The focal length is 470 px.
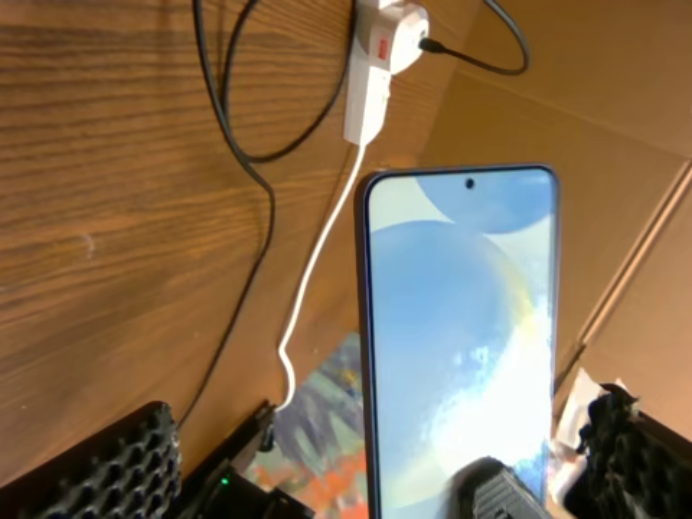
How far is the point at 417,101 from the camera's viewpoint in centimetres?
73.3

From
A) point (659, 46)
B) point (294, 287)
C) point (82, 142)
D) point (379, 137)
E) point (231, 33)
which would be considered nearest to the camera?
point (82, 142)

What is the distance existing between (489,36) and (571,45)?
14.1cm

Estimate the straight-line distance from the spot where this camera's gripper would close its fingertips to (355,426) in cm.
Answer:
112.6

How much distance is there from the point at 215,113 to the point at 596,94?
728 millimetres

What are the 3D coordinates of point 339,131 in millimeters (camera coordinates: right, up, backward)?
(-7, 139, -513)

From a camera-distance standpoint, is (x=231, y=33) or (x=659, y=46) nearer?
(x=231, y=33)

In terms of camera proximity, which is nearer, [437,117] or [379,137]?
[379,137]

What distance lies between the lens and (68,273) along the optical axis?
26.9 cm

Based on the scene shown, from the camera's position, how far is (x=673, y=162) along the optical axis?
76.4 cm

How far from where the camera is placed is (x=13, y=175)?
0.217 m

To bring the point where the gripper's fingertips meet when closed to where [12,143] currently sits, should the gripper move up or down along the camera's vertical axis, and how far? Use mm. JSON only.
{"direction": "up", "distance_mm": 85}

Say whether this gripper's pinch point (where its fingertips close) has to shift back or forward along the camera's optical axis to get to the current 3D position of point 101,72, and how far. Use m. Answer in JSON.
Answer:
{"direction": "forward", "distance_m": 0.137}

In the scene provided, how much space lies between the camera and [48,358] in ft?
0.928

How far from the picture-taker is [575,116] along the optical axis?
806 millimetres

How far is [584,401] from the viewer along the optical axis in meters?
0.930

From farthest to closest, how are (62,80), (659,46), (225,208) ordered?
1. (659,46)
2. (225,208)
3. (62,80)

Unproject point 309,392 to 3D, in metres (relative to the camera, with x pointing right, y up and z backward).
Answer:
(-0.091, -0.336, -1.183)

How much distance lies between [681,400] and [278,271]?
829 millimetres

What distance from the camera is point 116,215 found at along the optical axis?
0.282m

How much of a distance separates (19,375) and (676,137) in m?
0.923

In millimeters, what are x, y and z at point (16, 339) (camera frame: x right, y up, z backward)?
(-176, -43, -258)

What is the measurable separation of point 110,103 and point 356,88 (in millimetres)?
285

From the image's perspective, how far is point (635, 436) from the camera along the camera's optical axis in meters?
0.079

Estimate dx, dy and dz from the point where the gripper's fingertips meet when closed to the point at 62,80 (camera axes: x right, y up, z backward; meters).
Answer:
(-0.132, 0.115, -0.122)

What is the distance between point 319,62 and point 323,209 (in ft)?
0.650
